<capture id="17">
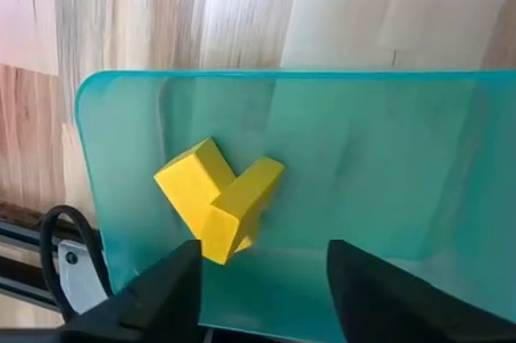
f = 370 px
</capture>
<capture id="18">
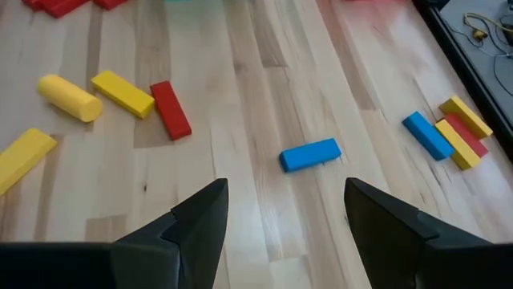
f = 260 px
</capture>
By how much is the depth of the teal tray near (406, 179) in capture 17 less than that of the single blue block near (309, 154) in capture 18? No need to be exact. 12 centimeters
